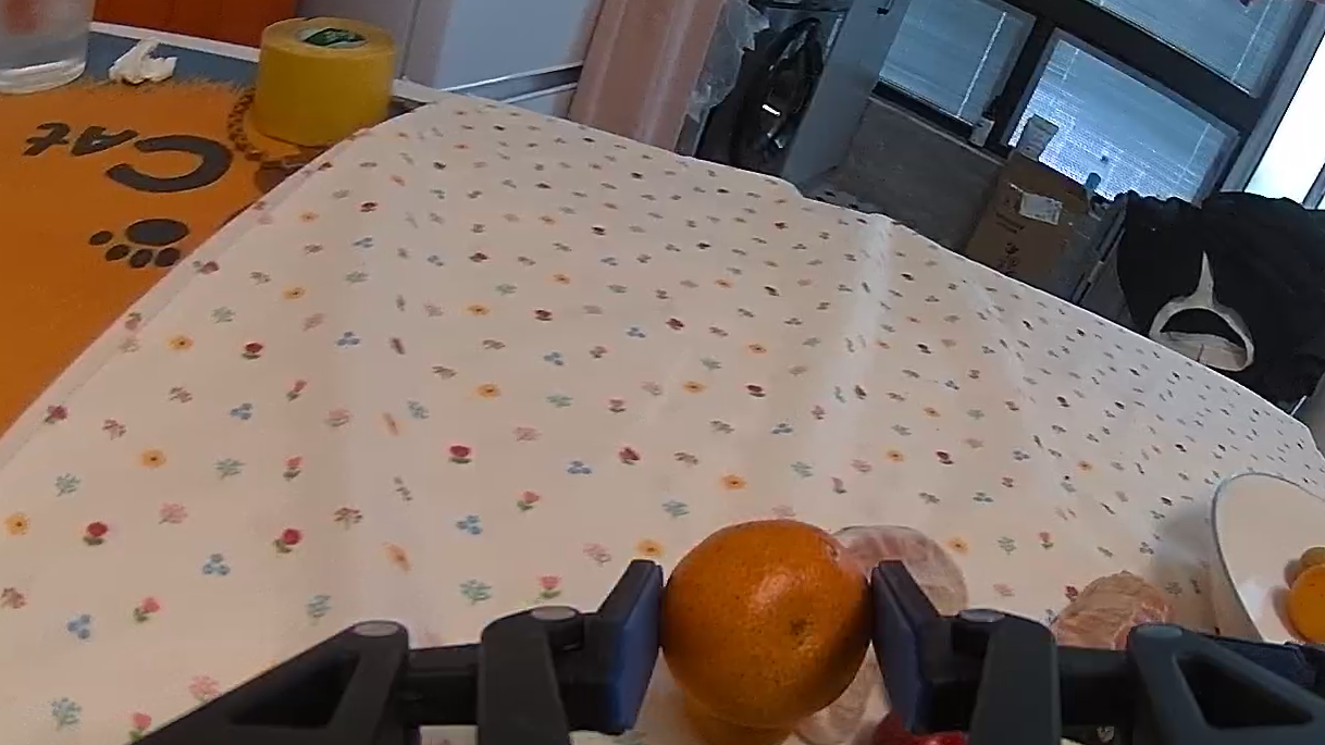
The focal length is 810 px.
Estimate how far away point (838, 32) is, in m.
2.03
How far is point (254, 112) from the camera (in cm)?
35.1
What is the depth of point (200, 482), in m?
0.18
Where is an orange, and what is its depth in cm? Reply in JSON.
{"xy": [764, 630], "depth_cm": 13.0}
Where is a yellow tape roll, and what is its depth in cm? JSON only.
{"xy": [322, 85], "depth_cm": 34.2}
